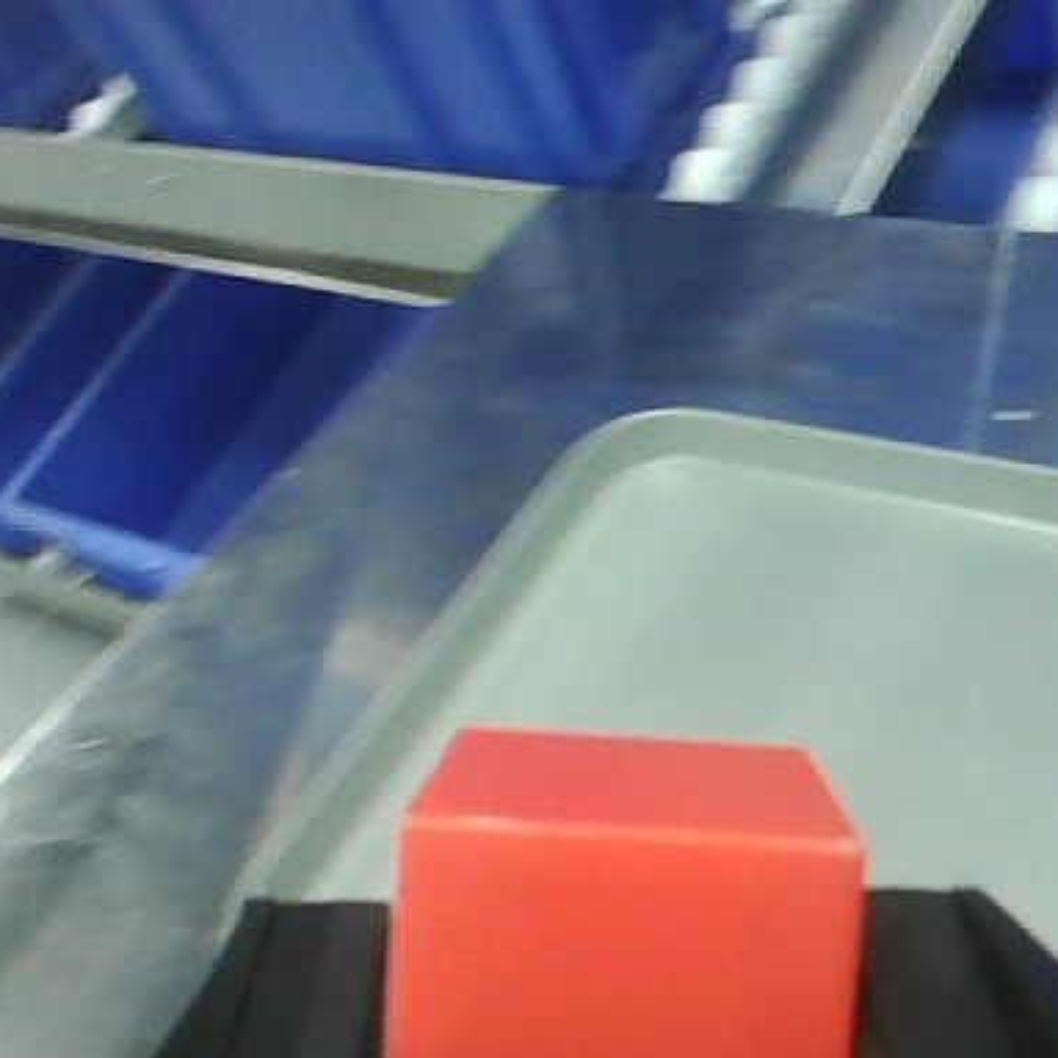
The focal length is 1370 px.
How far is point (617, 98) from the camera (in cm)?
57.9
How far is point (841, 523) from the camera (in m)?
0.402
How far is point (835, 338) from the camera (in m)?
0.465
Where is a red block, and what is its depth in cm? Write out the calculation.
Location: (625, 918)
Endpoints: (387, 992), (853, 1020)
Apparent span = sqrt((853 - 387)^2 + (1020 - 992)^2) = 467 px
Physical span: about 3.3 cm
Distance from the camera = focal length * physical span / apparent span = 1370 * 3.3 / 467 = 9.7 cm
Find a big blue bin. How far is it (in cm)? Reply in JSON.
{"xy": [227, 374], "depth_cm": 133.2}
